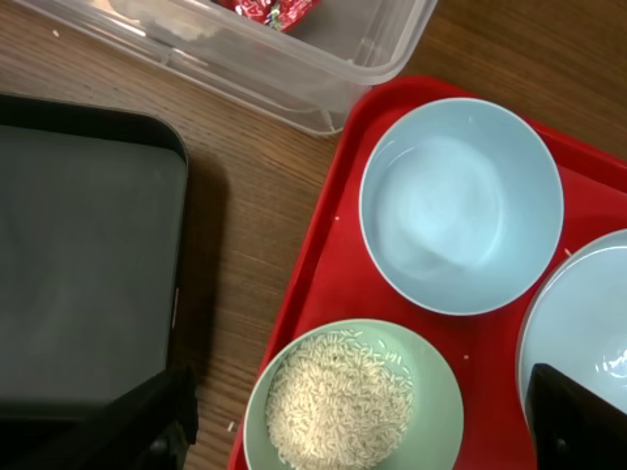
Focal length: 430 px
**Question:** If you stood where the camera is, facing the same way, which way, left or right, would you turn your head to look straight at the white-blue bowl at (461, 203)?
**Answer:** Right

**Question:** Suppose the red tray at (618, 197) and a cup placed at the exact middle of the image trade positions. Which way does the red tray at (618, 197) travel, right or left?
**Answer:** Left

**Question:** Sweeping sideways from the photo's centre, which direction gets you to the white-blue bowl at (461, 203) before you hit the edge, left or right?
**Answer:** Right

